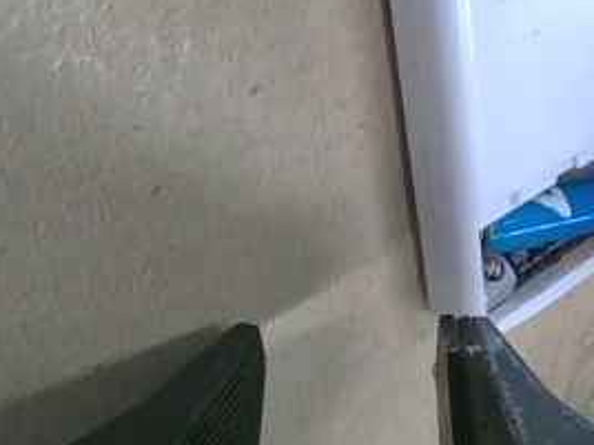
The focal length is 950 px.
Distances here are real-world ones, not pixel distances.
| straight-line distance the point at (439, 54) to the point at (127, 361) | 0.064 m |
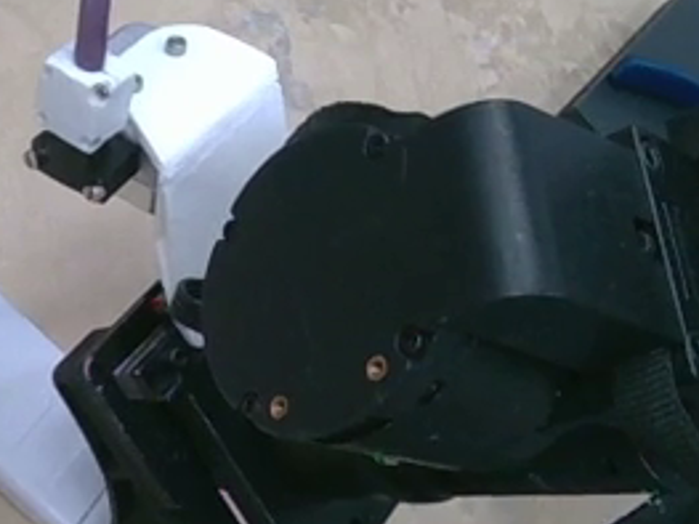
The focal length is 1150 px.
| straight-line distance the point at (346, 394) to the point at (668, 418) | 0.057 m |
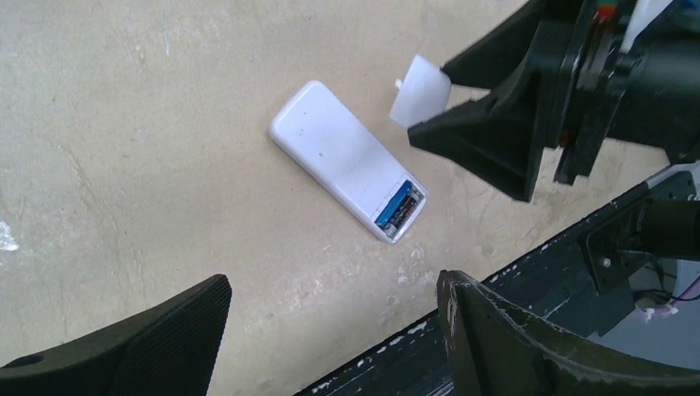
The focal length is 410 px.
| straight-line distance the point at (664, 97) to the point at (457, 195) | 0.209 m |
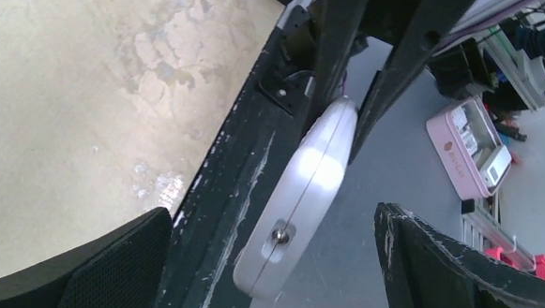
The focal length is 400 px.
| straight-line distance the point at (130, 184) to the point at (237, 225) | 0.120 m |
